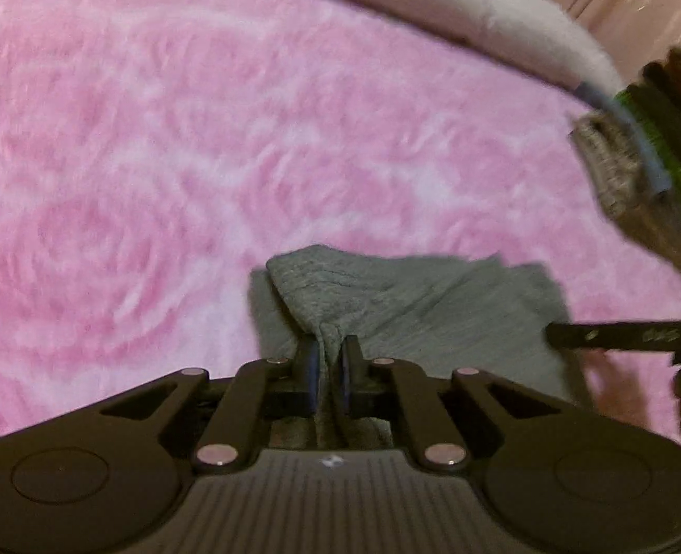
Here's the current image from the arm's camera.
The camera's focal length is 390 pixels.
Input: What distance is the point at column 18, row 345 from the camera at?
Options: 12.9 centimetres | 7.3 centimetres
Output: 12.9 centimetres
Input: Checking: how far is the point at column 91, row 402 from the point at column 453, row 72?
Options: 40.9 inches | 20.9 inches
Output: 20.9 inches
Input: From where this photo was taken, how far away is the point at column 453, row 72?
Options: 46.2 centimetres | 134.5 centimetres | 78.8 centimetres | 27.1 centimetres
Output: 46.2 centimetres
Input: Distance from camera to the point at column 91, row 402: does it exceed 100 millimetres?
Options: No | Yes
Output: Yes
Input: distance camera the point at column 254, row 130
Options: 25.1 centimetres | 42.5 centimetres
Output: 25.1 centimetres
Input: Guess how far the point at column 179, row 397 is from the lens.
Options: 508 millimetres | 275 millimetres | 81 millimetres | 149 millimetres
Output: 81 millimetres
